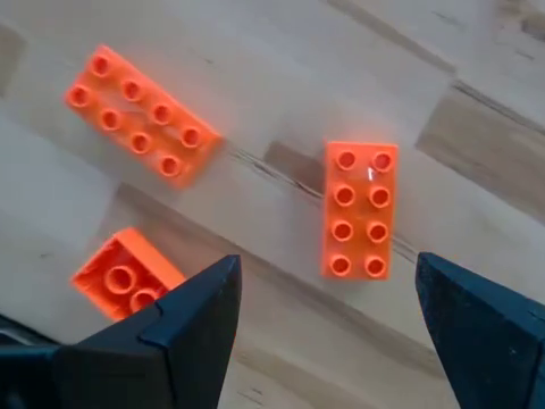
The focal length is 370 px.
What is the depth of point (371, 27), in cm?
17.6
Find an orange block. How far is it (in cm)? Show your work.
Pixel: (115, 97)
Edges: (82, 72), (203, 165)
Size in pixels = sqrt((203 - 82)**2 + (165 - 72)**2) = 153 px
Physical size ~ 6.4 cm
Depth = focal length * physical size / size in pixels = 370 * 6.4 / 153 = 15.5 cm
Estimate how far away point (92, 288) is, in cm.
16.8
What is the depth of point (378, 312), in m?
0.194
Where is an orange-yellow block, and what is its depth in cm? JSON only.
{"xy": [127, 276], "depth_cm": 17.0}
